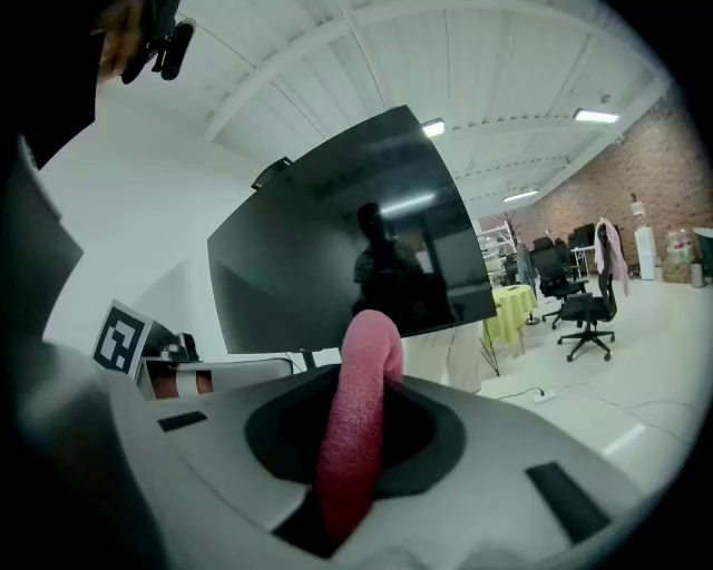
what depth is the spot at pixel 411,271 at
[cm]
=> 41.8
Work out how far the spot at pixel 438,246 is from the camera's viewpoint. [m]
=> 0.391
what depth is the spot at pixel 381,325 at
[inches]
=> 4.2
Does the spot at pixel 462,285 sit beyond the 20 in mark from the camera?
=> No
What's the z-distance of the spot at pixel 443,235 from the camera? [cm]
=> 38.4
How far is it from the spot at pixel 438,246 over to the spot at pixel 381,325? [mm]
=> 359
